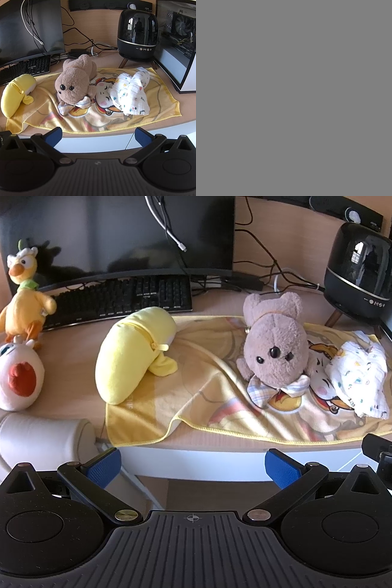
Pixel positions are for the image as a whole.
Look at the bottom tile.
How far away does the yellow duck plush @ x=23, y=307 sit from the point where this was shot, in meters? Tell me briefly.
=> From the viewpoint of this photo, the yellow duck plush @ x=23, y=307 is 0.398 meters away.
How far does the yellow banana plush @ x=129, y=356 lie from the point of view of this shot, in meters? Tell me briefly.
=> The camera sees the yellow banana plush @ x=129, y=356 at a depth of 0.323 meters.
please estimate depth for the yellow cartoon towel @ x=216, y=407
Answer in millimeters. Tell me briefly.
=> In camera coordinates, the yellow cartoon towel @ x=216, y=407 has a depth of 356 millimeters.
